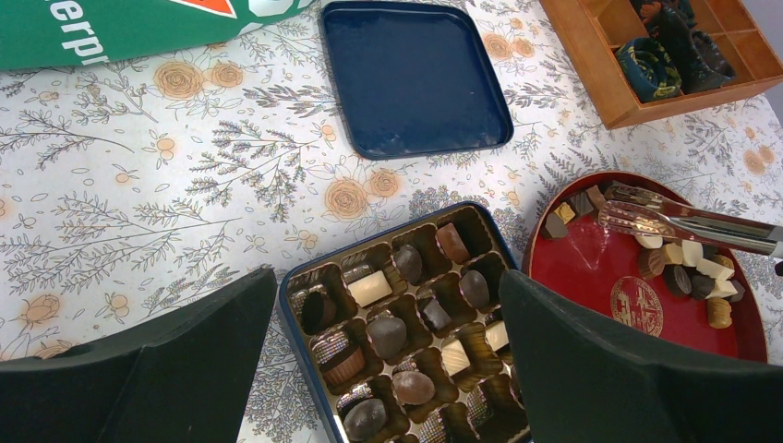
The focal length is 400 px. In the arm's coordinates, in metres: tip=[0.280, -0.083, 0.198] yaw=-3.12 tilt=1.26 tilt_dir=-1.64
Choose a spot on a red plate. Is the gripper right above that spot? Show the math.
Red plate: pixel (583, 263)
Where the gripper would land: (328, 324)
Offset right in the picture ~ 0.267 m
Offset up in the picture ~ 0.079 m
Picture right, in the arm's axes = (cos(yaw), sin(yaw)) = (cos(-3.12), sin(-3.12)) = (-1.000, -0.022)
Picture up, in the arm's axes = (-sin(yaw), cos(yaw)) = (0.022, -1.000)
Move = offset right * picture right + offset up * picture up = 0.267 * (-1.000, -0.022) + 0.079 * (0.022, -1.000) = (-0.265, -0.085) m
Target = tip + move = (0.280, -0.083) + (-0.265, -0.085) = (0.015, -0.168) m
Length of the move = sqrt((-0.265)**2 + (-0.085)**2) = 0.278 m
Lined up (within 0.02 m)? 0.278 >= 0.02, so no
